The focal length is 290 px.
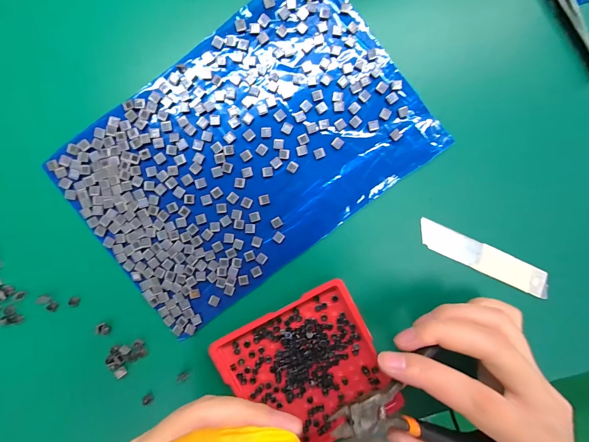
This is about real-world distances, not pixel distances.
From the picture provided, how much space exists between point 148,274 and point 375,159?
0.17 metres

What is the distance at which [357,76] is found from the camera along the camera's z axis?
0.20 metres

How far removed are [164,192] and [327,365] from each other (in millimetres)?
162

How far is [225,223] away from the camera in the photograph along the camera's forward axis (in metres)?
0.20

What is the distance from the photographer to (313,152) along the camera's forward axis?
7.77 inches

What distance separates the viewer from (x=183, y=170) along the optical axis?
196 millimetres

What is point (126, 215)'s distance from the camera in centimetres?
19.5

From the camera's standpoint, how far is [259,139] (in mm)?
196

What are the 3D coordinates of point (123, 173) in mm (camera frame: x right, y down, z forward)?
(-112, -31, 194)

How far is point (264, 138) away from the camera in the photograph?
0.20 metres

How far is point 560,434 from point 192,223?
224 millimetres

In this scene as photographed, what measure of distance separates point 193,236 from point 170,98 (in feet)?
0.30

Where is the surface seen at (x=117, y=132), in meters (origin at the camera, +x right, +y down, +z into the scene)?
(-0.116, -0.058, 0.193)

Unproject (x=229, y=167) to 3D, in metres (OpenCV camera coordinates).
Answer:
(-0.043, -0.035, 0.196)

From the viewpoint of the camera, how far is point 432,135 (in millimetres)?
198

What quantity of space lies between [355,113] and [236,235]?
0.12 metres

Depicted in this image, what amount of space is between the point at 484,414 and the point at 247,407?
0.11m

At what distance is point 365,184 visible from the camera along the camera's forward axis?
19.9 centimetres
